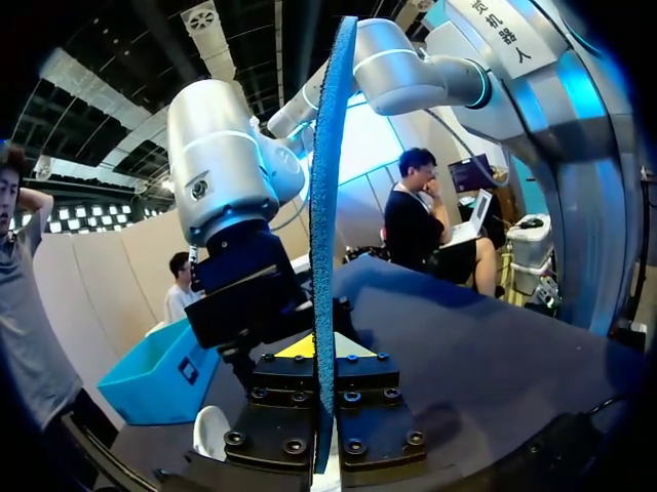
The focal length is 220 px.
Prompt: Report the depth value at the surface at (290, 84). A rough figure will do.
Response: 372 cm

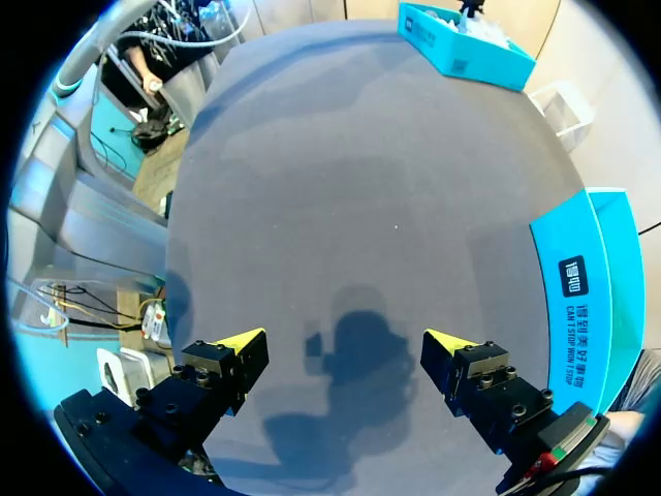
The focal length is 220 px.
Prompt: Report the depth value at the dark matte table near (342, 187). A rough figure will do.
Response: 30 cm

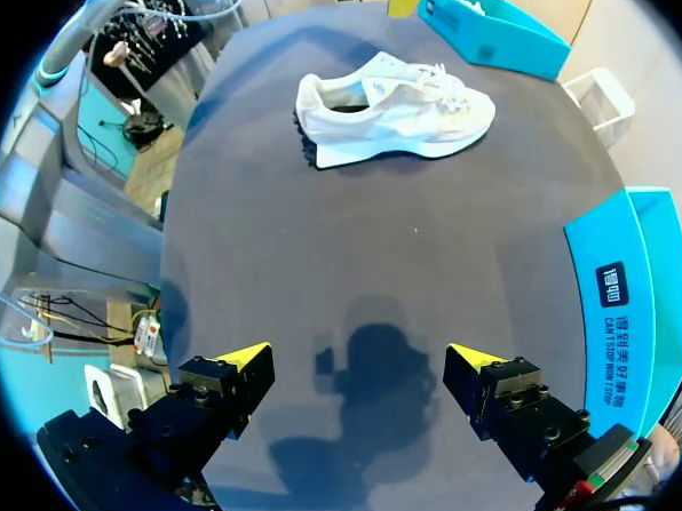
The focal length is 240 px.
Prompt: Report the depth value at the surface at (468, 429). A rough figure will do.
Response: 21 cm

